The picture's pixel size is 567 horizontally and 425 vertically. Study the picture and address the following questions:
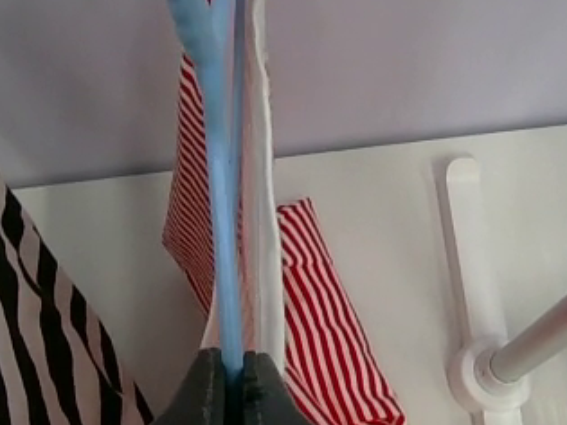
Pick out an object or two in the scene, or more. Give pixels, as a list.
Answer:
- light-blue hanger (209, 71)

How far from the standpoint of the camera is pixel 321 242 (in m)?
0.574

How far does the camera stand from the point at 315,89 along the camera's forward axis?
1.763ft

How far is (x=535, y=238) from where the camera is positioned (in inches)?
23.47

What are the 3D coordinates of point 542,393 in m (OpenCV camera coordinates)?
(0.199, 0.139, 0.536)

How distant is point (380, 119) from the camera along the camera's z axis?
592 millimetres

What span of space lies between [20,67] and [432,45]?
0.283 metres

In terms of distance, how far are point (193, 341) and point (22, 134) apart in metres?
0.203

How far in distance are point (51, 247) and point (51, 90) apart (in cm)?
14.2

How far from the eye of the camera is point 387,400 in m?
0.509

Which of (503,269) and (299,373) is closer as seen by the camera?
(299,373)

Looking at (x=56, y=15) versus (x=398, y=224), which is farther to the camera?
(x=398, y=224)

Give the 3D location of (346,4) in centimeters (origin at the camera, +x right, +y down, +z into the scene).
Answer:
(3.9, -13.1, 45.8)

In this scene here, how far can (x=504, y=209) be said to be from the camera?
1.989 feet

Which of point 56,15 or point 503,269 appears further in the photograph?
point 503,269

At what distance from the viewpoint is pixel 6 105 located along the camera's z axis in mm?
486

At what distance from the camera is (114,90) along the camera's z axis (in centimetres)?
49.3

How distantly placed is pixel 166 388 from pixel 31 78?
241mm
